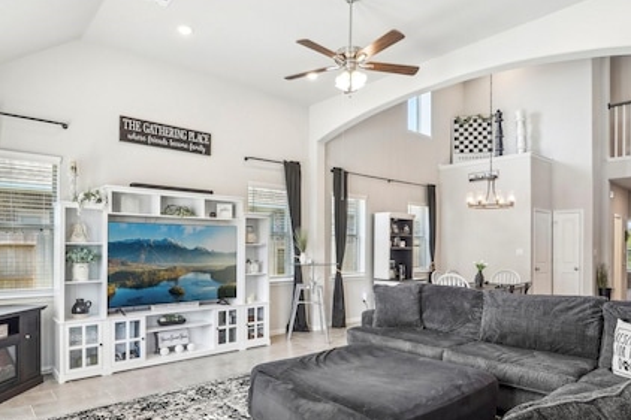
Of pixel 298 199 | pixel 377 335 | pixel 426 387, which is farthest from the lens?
pixel 298 199

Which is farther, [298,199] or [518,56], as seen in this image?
[298,199]

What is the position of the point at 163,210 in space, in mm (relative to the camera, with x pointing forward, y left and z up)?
(5043, 1800, -9)

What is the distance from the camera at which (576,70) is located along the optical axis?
819cm

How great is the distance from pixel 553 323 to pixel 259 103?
178 inches

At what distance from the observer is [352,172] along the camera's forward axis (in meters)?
7.40

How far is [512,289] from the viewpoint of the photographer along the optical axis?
6384mm

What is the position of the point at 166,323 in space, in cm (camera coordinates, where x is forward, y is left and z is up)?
(481, 172, -131)

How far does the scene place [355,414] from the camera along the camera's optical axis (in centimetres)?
233

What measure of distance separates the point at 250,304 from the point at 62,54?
3523 millimetres

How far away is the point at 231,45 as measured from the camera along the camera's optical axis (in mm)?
4920

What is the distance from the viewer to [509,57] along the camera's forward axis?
4635 millimetres

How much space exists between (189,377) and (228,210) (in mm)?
2135

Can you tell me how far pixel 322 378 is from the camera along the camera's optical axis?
9.37ft

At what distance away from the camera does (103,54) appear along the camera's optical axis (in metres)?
4.91

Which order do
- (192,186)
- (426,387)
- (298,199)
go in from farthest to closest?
1. (298,199)
2. (192,186)
3. (426,387)

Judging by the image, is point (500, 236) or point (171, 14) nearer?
point (171, 14)

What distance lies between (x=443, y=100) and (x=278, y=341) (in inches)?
238

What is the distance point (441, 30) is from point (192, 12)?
96.4 inches

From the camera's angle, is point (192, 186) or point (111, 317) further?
point (192, 186)

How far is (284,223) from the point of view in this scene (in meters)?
6.53

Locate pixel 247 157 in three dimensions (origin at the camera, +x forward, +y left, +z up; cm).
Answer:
(608, 96, 71)

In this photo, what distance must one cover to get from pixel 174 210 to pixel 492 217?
19.5 ft
